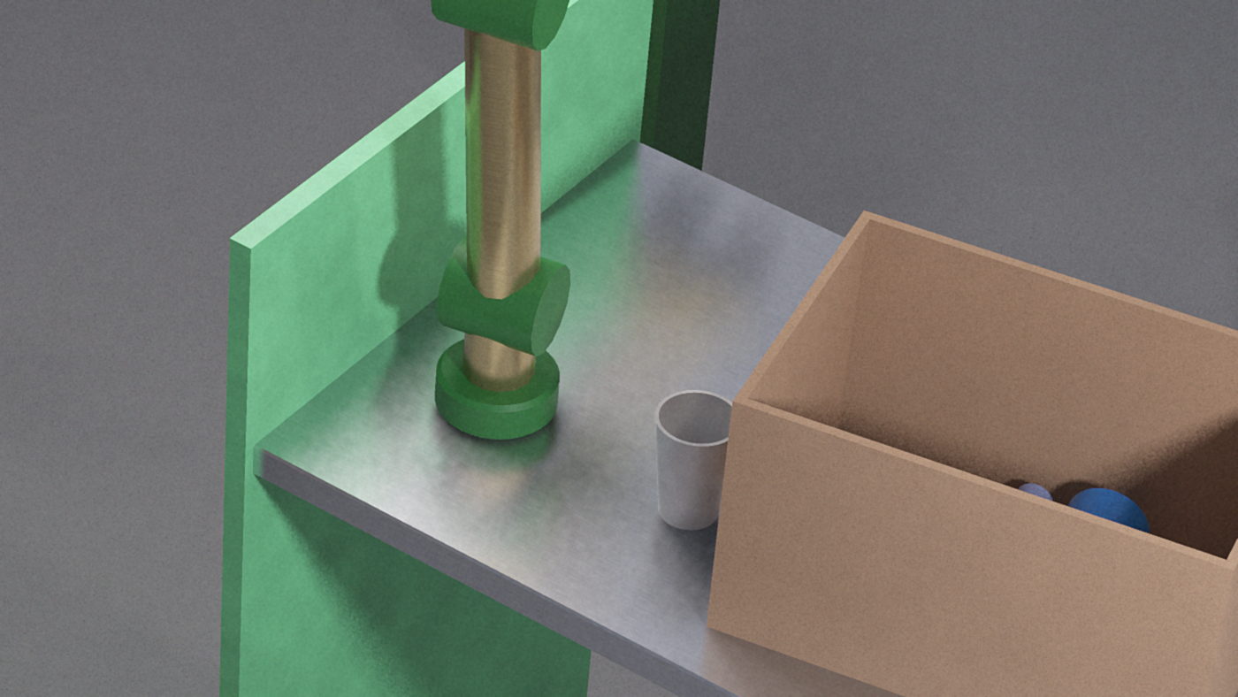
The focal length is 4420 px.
the surface at <1018, 627> to the cup at <691, 456> dist (feet): 1.0
dist the surface at <930, 145> to the surface at <1081, 274> (feet): 1.0
estimated depth of the surface at <1018, 627> (feet): 10.5
the cup at <691, 456> depth estimate (feet): 11.0
measured depth of the surface at <1081, 274> (feet): 17.1
more distant of the surface at <1157, 411> / the surface at <930, 145>: surface at <930, 145>
the surface at <318, 107> distance from lens (feet): 17.6
the surface at <194, 229> minus the surface at <232, 238> depth (feet): 6.1
